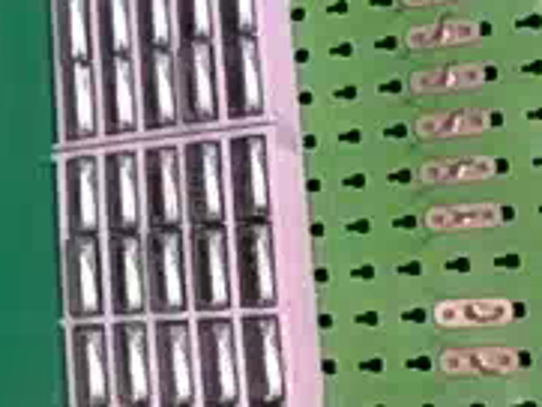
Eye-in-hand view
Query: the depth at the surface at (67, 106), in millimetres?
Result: 633 mm.
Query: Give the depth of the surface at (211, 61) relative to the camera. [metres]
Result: 0.598 m.
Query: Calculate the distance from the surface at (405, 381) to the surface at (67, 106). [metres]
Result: 0.452 m.
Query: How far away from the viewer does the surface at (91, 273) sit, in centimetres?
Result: 61.1 cm.
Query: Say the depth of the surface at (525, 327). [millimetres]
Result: 671 mm.
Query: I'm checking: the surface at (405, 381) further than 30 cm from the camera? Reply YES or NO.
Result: YES.
